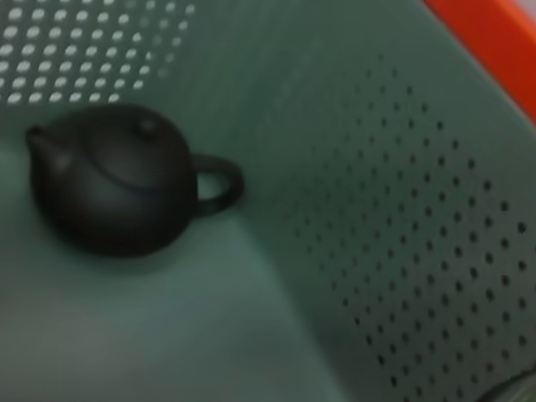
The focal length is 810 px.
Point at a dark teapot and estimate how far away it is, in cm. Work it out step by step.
Position in the image: (115, 171)
Opposite edges: (40, 209), (192, 153)
Size in the image = sqrt((192 - 40)^2 + (209 - 153)^2) = 162 px
True size ≈ 7.4 cm
Distance from the camera = focal length * true size / size in the image = 810 * 7.4 / 162 = 37.0 cm
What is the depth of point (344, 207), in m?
0.371
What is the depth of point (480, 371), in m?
0.321
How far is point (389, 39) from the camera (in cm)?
34.0
